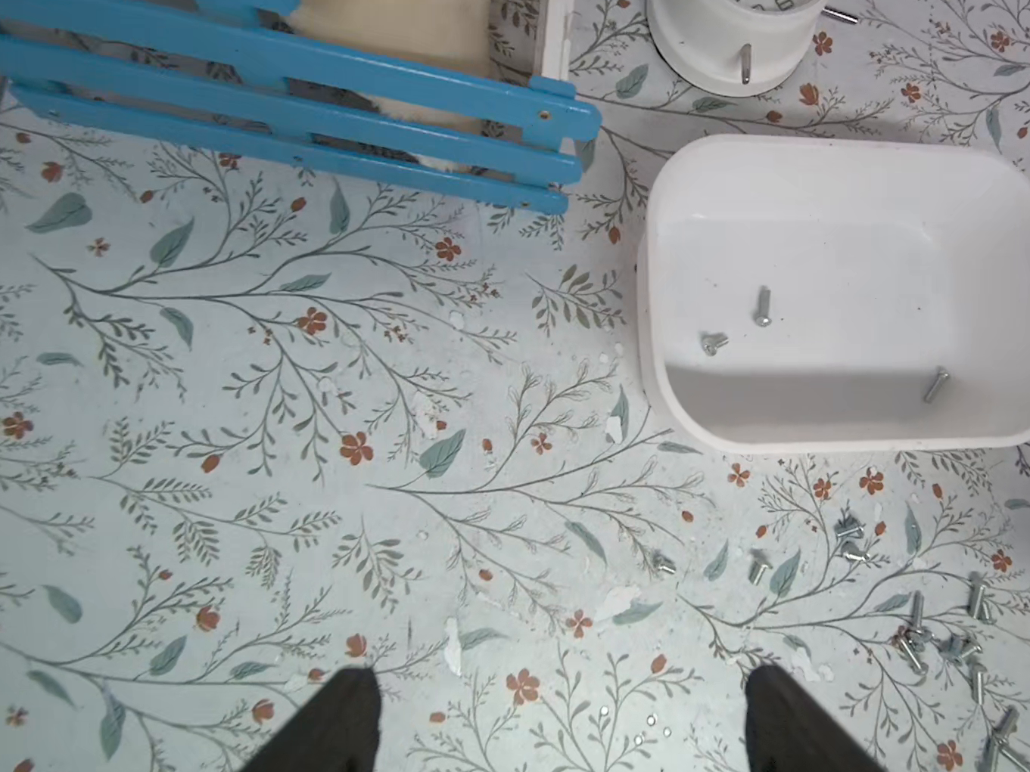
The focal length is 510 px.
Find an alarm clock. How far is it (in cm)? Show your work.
Pixel: (733, 10)
Edge pixels: (649, 26), (816, 26)
Span in pixels = 816 - 649 = 167 px
Physical span ~ 10.3 cm
Depth = focal length * physical span / span in pixels = 510 * 10.3 / 167 = 31.5 cm
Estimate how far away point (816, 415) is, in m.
0.333
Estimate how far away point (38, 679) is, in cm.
27.0
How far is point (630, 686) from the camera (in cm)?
30.5
